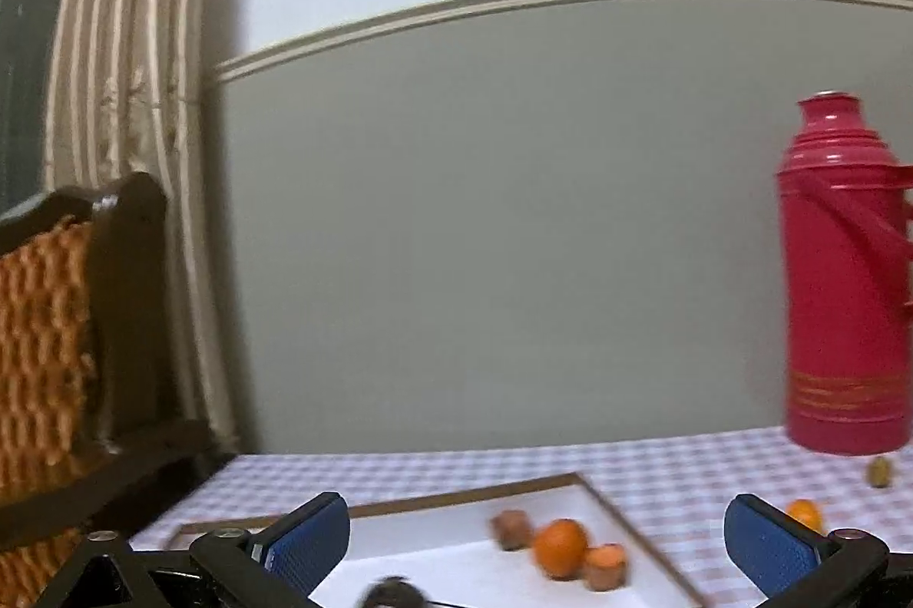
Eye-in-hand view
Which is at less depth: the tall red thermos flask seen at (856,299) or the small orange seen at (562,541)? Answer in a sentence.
Of the tall red thermos flask seen at (856,299) and the small orange seen at (562,541), the shallower in depth is the small orange.
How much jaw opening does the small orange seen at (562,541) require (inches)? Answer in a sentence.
In reality, the small orange seen at (562,541) is 1.4 inches wide.
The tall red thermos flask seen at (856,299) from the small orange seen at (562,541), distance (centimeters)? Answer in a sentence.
The vector from the tall red thermos flask seen at (856,299) to the small orange seen at (562,541) has a length of 36.4 centimeters.
